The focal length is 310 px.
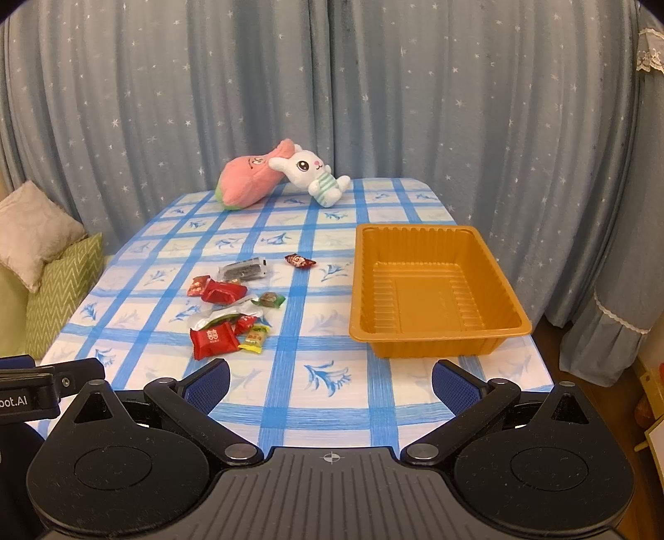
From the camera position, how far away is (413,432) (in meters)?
0.286

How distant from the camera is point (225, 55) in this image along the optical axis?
27.50 inches

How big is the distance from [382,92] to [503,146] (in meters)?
0.468

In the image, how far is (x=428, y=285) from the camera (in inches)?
18.83

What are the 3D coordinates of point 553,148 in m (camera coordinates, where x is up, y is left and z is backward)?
(0.494, -0.792, -0.812)

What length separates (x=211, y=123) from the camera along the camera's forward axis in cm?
83.8

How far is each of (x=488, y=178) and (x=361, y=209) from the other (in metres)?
0.559

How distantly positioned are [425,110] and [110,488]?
1.029 m

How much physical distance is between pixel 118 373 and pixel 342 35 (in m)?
0.964

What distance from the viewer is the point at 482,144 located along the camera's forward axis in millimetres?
831

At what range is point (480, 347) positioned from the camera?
13.18 inches

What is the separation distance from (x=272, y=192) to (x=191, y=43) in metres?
0.573

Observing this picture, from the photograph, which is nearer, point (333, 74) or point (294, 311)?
point (294, 311)

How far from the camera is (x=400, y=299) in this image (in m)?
0.455

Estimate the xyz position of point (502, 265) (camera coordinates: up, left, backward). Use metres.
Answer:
(0.094, -0.733, -1.178)

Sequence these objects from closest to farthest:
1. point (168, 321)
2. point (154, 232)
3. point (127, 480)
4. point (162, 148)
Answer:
point (127, 480)
point (168, 321)
point (154, 232)
point (162, 148)

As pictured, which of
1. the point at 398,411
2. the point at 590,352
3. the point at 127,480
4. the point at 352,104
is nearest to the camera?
the point at 127,480

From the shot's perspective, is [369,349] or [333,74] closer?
[369,349]

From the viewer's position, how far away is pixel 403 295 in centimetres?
46.0

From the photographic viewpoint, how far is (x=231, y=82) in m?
0.761

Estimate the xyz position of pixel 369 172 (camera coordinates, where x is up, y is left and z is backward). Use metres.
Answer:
(0.351, -0.119, -0.901)

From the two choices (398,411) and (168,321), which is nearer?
(398,411)

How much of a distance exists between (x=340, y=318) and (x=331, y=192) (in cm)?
37.0
